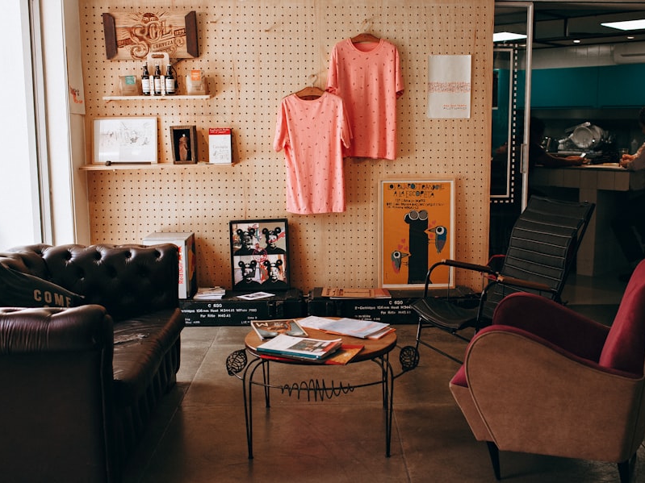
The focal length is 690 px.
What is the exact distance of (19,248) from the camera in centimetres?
390

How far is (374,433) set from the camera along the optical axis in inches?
135

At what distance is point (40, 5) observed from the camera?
16.3 ft

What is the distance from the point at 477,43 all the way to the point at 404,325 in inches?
89.9

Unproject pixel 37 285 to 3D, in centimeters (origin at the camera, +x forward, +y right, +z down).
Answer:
(321, -130, 20)

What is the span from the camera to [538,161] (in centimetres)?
700

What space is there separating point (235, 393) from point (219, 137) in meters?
2.20

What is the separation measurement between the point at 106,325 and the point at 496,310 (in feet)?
5.70

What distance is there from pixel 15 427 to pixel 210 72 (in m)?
3.39

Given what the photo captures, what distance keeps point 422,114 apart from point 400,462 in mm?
3093

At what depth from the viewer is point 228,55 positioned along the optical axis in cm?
535

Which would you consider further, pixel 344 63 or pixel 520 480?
pixel 344 63

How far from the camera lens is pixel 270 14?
17.4 feet

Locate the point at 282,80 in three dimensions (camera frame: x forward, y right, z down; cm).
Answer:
(537, -31, -125)

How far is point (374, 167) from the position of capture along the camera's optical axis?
5496 millimetres

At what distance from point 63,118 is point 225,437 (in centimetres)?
288

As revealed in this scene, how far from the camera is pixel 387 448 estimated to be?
10.4 ft

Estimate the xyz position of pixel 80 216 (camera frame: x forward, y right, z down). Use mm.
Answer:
(5361, -1852, -192)

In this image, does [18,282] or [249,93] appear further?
[249,93]

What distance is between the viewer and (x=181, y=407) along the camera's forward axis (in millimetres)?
3779

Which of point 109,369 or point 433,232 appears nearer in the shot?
point 109,369
